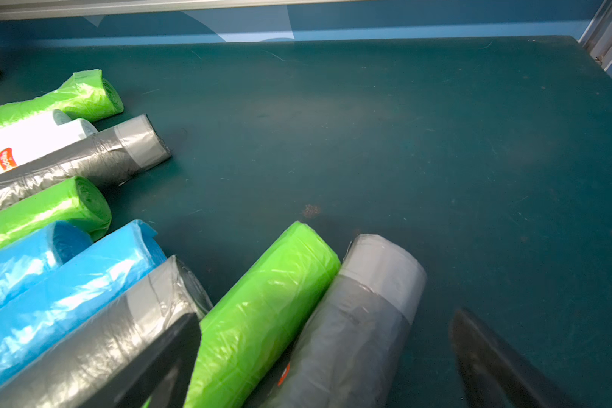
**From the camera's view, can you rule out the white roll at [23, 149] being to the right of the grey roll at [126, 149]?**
Yes

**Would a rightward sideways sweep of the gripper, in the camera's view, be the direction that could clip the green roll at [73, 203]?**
No

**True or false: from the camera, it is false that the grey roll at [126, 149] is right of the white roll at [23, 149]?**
False

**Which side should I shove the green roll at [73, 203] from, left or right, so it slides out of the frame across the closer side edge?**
Right

